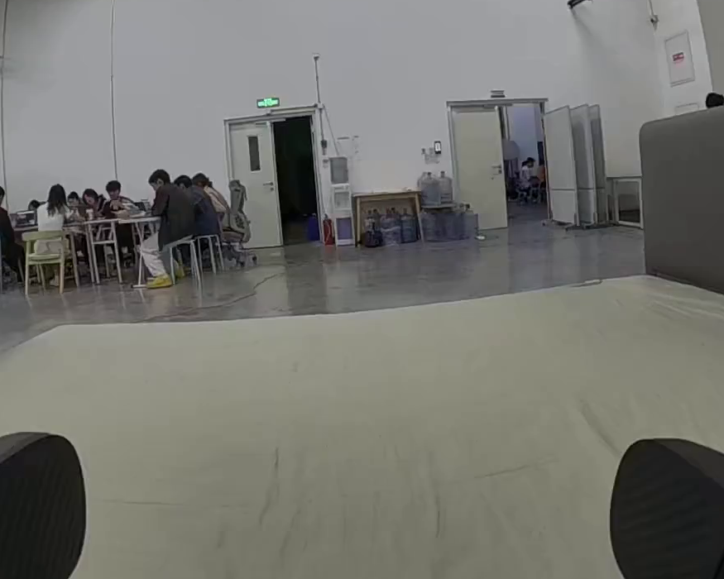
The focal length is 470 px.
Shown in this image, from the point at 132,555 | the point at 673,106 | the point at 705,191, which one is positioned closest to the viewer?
the point at 132,555

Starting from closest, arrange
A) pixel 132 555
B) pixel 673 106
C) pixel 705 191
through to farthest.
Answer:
pixel 132 555 → pixel 705 191 → pixel 673 106

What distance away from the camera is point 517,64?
22.596ft

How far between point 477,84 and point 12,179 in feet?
27.28

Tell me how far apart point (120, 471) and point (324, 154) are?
6831 millimetres

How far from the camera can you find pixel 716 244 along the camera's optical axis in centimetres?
104.9

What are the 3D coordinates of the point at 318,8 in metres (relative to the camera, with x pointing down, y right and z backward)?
(-4.470, -0.705, -6.574)

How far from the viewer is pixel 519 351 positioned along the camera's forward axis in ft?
3.13

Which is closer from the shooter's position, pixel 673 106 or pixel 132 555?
pixel 132 555

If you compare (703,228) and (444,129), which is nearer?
(703,228)

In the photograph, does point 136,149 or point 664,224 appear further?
point 136,149

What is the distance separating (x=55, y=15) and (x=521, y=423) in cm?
940.9

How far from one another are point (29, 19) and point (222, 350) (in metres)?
9.12

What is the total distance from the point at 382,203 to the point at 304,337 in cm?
580.3

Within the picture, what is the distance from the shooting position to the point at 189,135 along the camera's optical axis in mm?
6897

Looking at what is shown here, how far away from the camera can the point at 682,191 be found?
115.6cm

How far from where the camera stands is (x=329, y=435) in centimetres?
70.0

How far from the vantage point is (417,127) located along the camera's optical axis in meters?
7.04

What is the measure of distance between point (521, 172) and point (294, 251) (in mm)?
4313

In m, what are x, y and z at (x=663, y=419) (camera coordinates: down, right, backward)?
(0.206, 0.436, -0.589)

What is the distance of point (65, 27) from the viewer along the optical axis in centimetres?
629.6

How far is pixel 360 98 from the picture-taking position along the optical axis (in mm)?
6918

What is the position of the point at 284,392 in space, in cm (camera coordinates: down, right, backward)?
(19.6, -14.4, -86.8)
